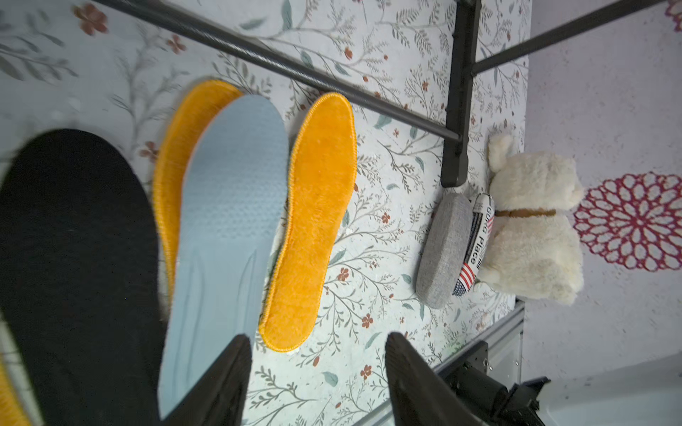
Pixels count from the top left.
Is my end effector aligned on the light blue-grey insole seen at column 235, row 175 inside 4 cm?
no
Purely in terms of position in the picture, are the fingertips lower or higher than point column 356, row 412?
higher
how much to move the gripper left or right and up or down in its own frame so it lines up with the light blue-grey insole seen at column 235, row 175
left: 7.1 cm, up: 2.6 cm
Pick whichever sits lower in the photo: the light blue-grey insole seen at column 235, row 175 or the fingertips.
the fingertips
